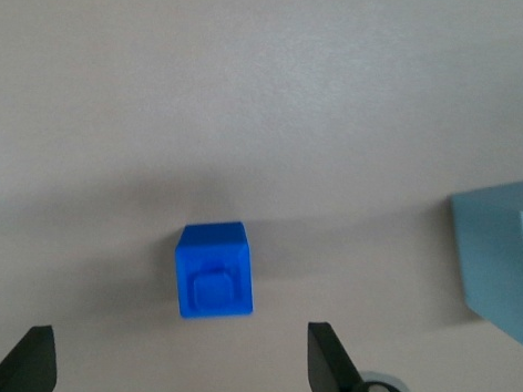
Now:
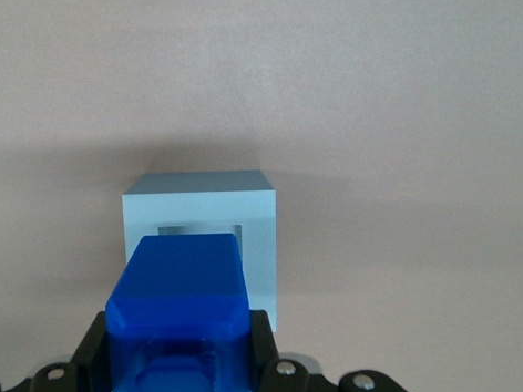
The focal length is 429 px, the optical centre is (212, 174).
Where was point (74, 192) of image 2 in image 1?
[381, 227]
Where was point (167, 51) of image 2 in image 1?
[461, 75]
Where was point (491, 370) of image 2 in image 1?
out of view
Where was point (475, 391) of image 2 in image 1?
out of view
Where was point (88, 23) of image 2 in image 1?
[381, 61]
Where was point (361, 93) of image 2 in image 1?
out of view
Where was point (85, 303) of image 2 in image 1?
[399, 339]
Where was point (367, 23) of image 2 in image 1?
out of view
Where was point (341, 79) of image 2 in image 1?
out of view
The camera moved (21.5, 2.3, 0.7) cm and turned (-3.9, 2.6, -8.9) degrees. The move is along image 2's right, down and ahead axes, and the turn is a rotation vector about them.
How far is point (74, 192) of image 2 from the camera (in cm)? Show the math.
Same point in image 1: (381, 227)
Lens distortion: small
With the camera's turn undone = (381, 227) rotated by (3.9, -2.6, 8.9) degrees = (350, 220)
Disparity in x = 350 − 74 = 276 px
Pixels from centre = 350 − 212 = 138 px
Depth = (focal length × move right − pixels from centre × move ahead) ÷ disparity = (429 × 21.5 − 138 × 0.7) ÷ 276 = (9223.5 − 96.6) ÷ 276 = 9126.9 ÷ 276 = 33.1 cm
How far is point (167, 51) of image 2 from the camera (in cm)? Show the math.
Same point in image 1: (461, 75)
Lens distortion: small
With the camera's turn undone = (461, 75) rotated by (3.9, -2.6, 8.9) degrees = (453, 85)
Disparity in x = 453 − 167 = 286 px
Pixels from centre = 453 − 212 = 241 px
Depth = (focal length × move right − pixels from centre × move ahead) ÷ disparity = (429 × 21.5 − 241 × 0.7) ÷ 286 = (9223.5 − 168.7) ÷ 286 = 9054.8 ÷ 286 = 31.7 cm
